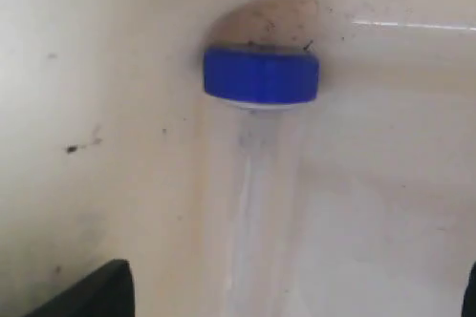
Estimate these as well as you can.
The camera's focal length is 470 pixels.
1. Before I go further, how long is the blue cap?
3.2 centimetres
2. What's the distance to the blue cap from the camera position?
12.3 centimetres
